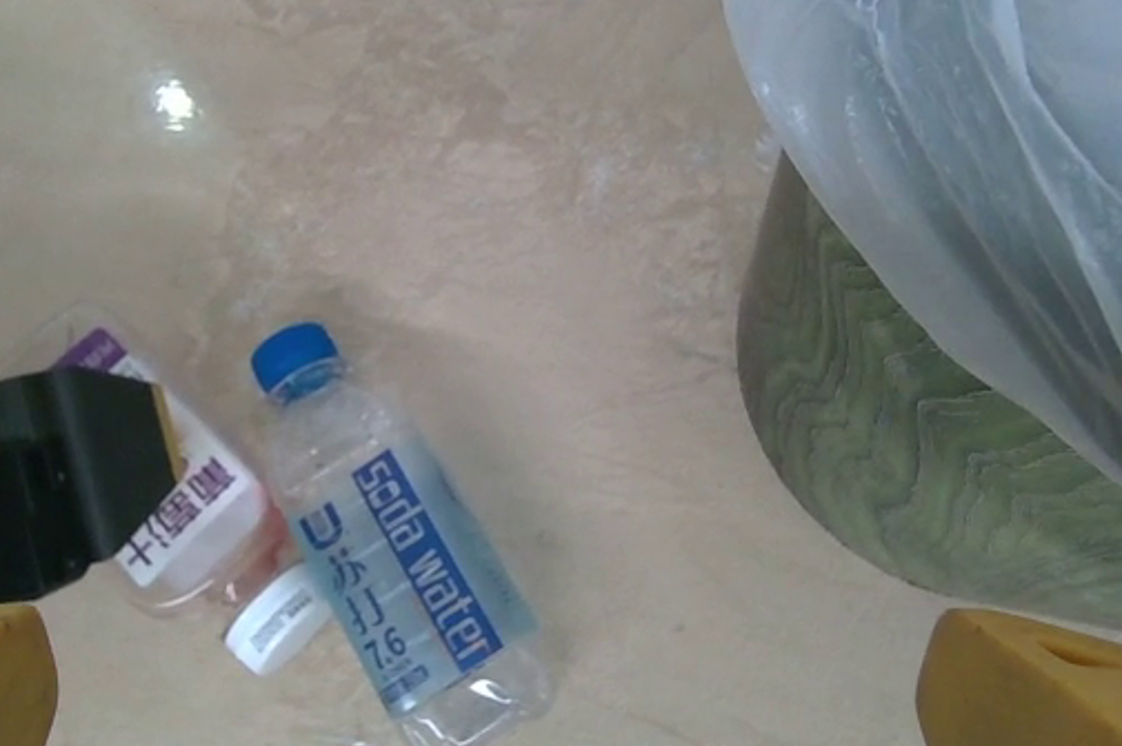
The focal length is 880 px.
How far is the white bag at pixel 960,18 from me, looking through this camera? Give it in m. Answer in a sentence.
The white bag at pixel 960,18 is at a depth of 0.085 meters.
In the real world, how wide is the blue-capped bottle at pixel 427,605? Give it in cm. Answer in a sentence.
The true width of the blue-capped bottle at pixel 427,605 is 5.3 centimeters.
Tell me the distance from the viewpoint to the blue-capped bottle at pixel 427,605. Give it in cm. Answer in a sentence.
Along the camera's viewing axis, the blue-capped bottle at pixel 427,605 is 28.0 centimeters out.
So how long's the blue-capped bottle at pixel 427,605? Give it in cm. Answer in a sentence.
At its longest, the blue-capped bottle at pixel 427,605 measures roughly 16.0 centimeters.
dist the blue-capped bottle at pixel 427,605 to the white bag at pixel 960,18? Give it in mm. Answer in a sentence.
The vector from the blue-capped bottle at pixel 427,605 to the white bag at pixel 960,18 has a length of 236 millimeters.
